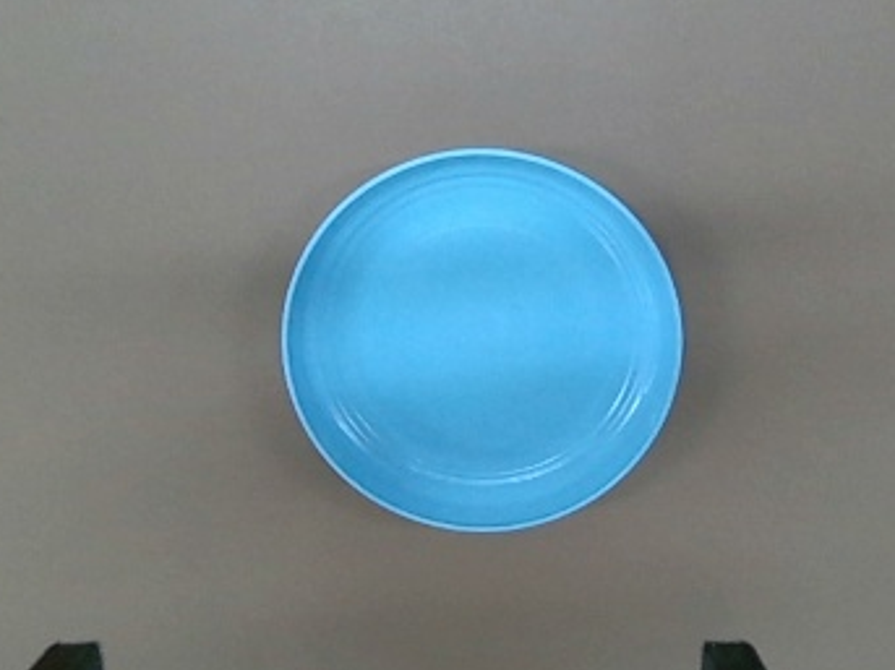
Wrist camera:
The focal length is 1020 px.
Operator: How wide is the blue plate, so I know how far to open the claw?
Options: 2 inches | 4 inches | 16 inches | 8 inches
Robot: 8 inches
